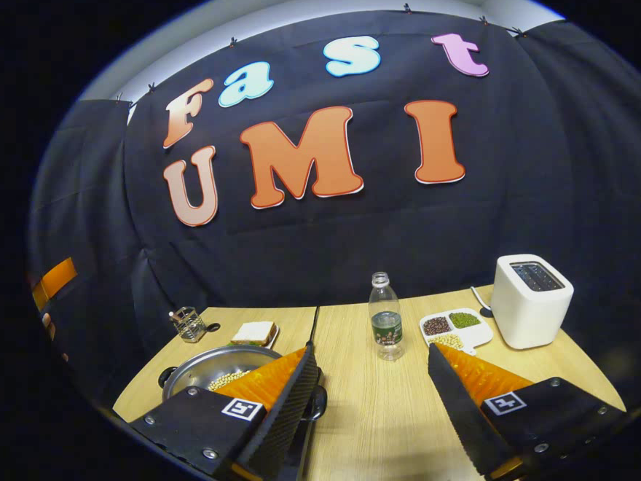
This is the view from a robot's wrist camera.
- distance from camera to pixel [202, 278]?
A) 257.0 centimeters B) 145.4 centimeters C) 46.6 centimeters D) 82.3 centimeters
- D
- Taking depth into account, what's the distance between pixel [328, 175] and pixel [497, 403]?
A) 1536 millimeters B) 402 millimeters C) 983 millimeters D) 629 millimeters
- D
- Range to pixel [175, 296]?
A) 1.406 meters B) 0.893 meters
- B
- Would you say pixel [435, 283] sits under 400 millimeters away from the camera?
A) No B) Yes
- A
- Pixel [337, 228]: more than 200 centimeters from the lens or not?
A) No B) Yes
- A
